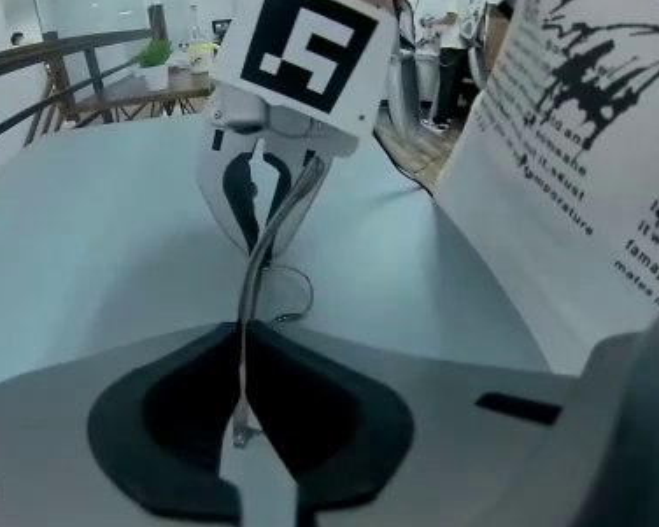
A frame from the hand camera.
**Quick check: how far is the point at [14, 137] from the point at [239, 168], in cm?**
329.7 cm.

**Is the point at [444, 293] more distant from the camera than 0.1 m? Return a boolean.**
True

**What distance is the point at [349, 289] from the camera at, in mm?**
250 mm.

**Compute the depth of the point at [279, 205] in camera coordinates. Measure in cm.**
19.7 cm.

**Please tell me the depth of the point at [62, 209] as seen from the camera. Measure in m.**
0.238 m.

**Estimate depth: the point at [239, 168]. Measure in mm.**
180 mm.

